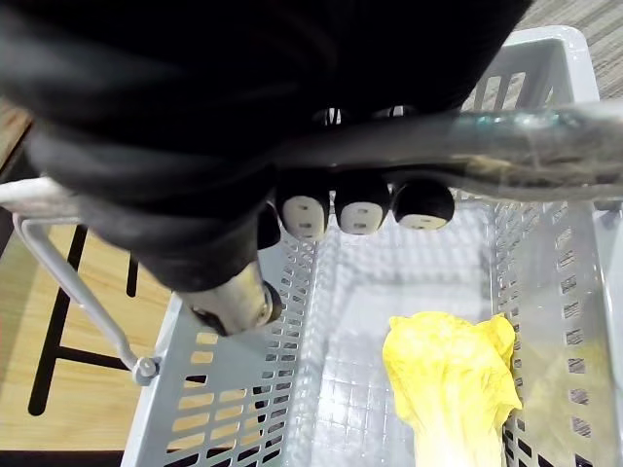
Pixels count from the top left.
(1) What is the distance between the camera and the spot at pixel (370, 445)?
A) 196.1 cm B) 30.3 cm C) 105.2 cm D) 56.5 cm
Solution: B) 30.3 cm
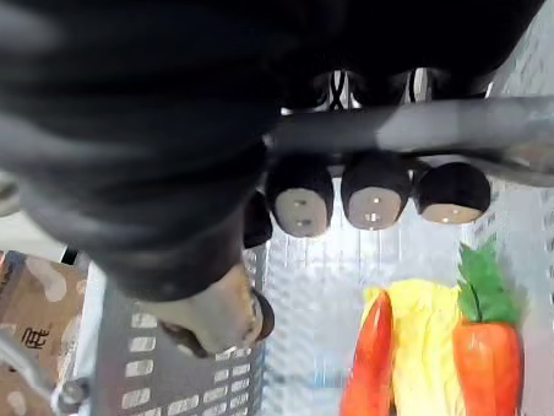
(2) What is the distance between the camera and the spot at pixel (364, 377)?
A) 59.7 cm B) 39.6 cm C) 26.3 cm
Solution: C) 26.3 cm
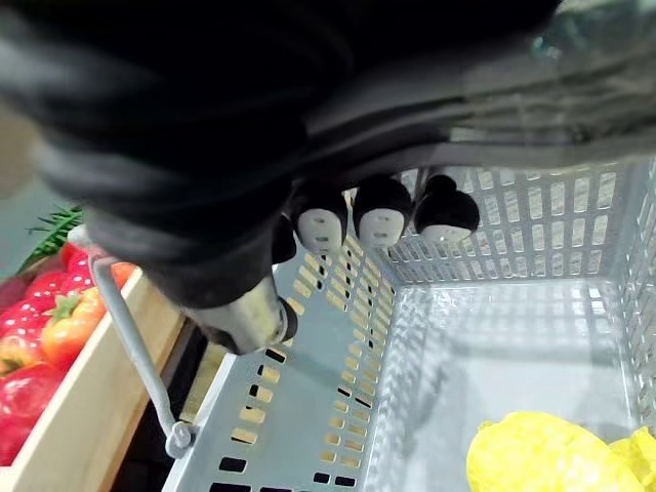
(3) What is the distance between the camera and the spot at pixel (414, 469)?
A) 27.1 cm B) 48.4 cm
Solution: A) 27.1 cm
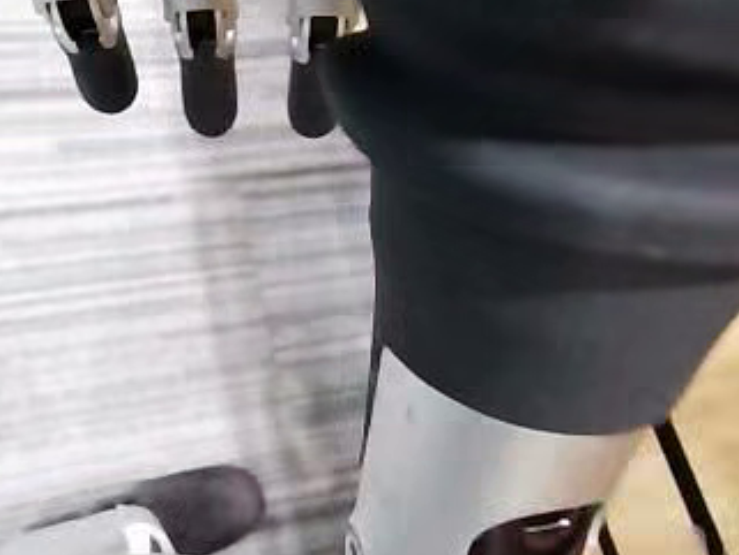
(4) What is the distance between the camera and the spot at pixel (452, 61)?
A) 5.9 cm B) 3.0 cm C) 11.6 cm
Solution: A) 5.9 cm
